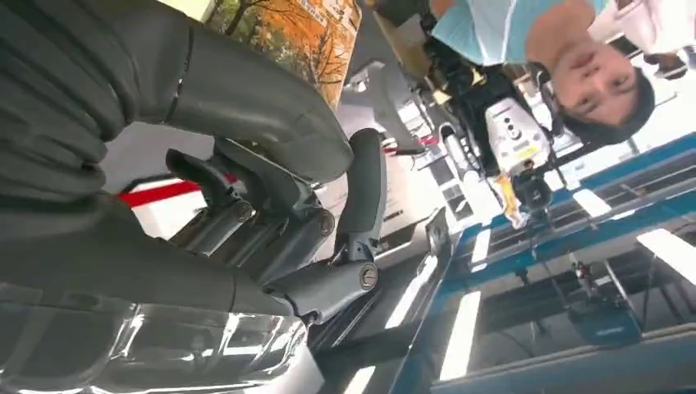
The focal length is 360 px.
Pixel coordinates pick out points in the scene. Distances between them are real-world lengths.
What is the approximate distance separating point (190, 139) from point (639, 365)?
11.050ft

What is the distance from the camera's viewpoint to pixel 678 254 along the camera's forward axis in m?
2.599

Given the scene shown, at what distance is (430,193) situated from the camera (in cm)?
781.3

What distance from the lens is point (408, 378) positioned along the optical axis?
9.235ft

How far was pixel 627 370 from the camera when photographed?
1891 mm

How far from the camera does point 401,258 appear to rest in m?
7.959

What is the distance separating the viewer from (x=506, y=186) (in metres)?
1.946

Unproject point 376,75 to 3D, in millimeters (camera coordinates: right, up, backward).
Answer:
(274, 1239, -3518)

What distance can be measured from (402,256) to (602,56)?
291.34 inches

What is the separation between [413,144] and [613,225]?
2.507 meters

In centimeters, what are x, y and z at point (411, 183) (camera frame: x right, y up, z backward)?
(135.1, 35.3, -763.8)

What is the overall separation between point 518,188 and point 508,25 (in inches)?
52.97

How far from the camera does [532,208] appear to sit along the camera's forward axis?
203.1 centimetres

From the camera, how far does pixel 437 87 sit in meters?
2.210

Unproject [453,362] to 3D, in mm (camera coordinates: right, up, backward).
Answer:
(805, -1250, -2714)

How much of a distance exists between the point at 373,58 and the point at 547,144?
205.6cm

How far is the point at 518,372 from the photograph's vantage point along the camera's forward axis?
7.123 feet
